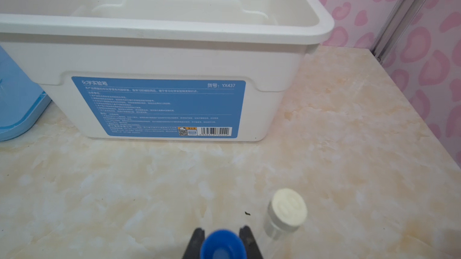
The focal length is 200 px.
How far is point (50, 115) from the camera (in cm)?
32.5
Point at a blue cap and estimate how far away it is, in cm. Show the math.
Pixel: (223, 256)
Edge pixels: (200, 256), (246, 256)
Apparent size = 246 - 200 = 46 px
Physical size ≈ 1.6 cm
Distance = focal length * physical size / apparent size = 200 * 1.6 / 46 = 7.0 cm
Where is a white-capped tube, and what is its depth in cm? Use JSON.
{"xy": [286, 211], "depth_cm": 8.2}
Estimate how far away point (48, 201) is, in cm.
24.1
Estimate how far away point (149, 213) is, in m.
0.24
